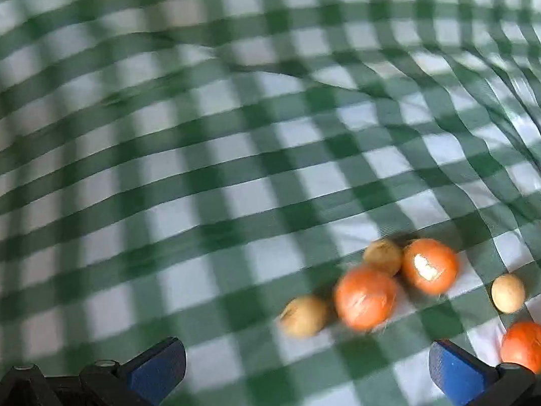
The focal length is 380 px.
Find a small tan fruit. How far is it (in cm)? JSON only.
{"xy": [305, 316], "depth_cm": 22.1}
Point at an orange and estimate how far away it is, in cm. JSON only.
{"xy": [526, 343], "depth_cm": 20.8}
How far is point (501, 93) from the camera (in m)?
0.34
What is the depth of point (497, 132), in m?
0.33
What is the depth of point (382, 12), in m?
0.35
